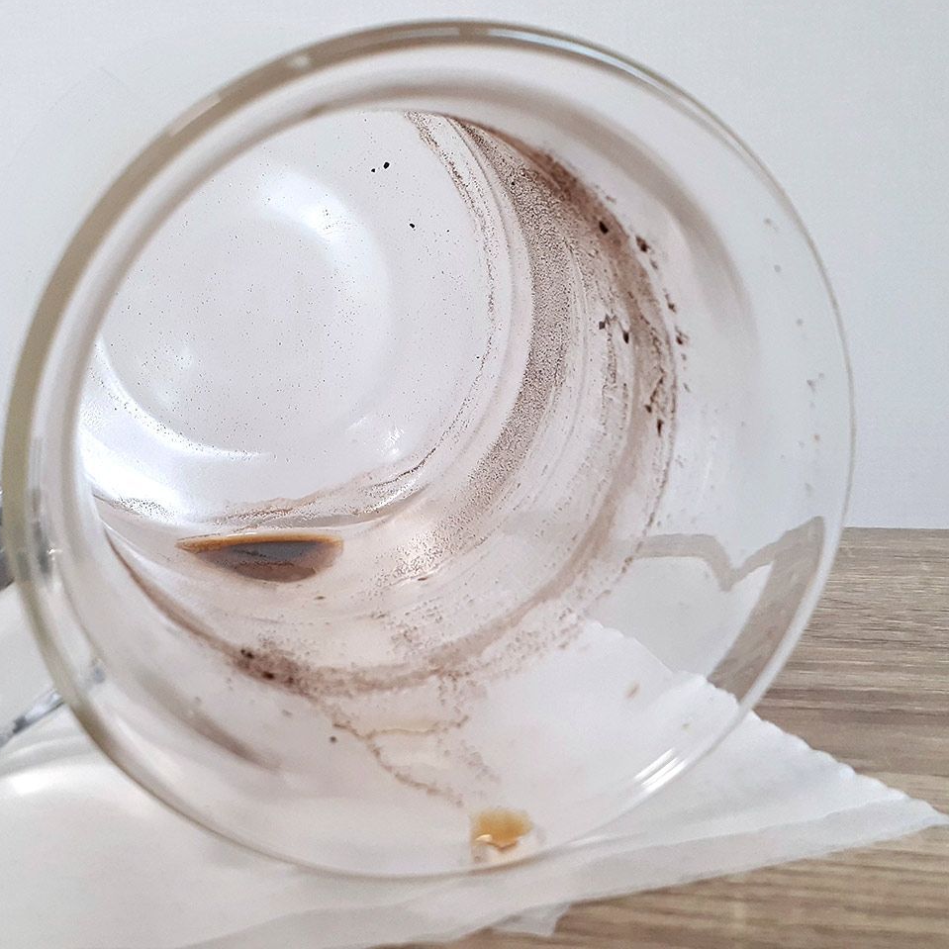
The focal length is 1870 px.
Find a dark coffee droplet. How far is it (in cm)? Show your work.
Location: (267, 553)
Edge pixels: (178, 545), (336, 556)
Size in the image = sqrt((336 - 178)^2 + (556 - 545)^2) = 158 px
Physical size ≈ 3.1 cm
Depth = focal length * physical size / size in the image = 1870 * 3.1 / 158 = 36.7 cm
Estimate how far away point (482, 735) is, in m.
0.291
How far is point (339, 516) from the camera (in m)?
0.378
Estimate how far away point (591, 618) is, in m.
0.302
